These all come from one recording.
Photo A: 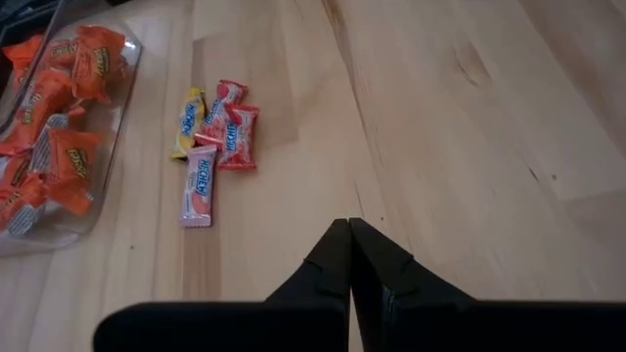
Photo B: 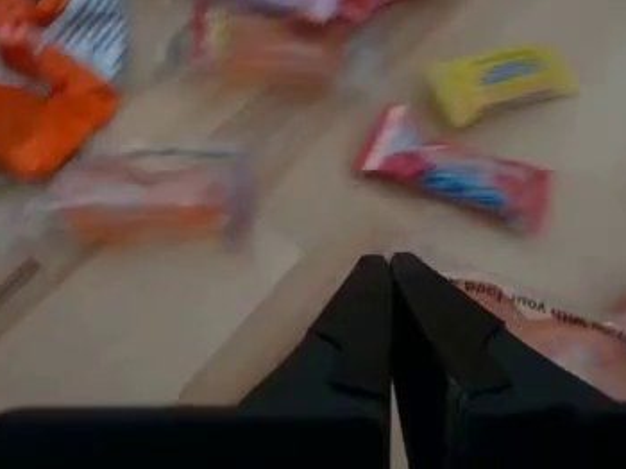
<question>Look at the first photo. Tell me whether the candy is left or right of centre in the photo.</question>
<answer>Left</answer>
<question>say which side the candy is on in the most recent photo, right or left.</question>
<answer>Right</answer>
